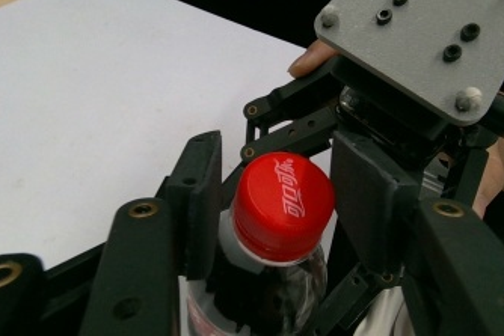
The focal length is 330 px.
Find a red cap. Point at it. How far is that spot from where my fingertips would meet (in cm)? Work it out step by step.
Where the fingertips would meet: pixel (284, 161), depth ≈ 11.2 cm
Red cap: pixel (284, 196), depth ≈ 10.1 cm
Ahead = object depth − fingertip depth = 10.1 − 11.2 = -1.1 cm
Right of the fingertips ≈ -0.1 cm
Down from the fingertips ≈ 1.1 cm
Distance = √(ahead² + right² + down²) = √((-1.1)² + (-0.1)² + 1.1²) = 1.6 cm
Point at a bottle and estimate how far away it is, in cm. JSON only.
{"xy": [258, 296], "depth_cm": 12.5}
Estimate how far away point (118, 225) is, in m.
0.067
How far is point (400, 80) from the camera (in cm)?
9.3
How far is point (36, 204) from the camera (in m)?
0.275
